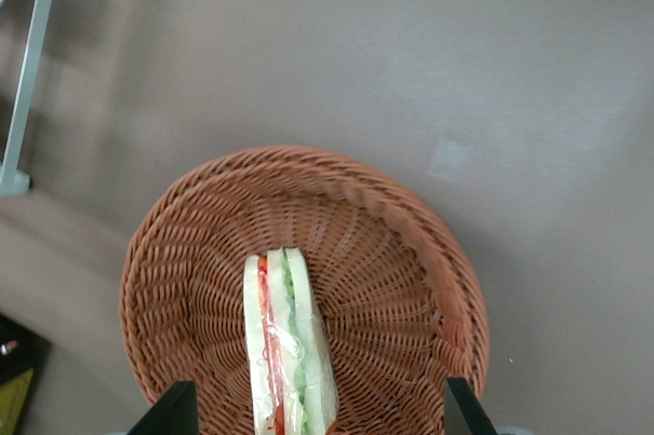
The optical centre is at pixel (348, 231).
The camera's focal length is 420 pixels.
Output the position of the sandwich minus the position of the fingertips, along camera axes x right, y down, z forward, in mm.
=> (-31, 33, 125)
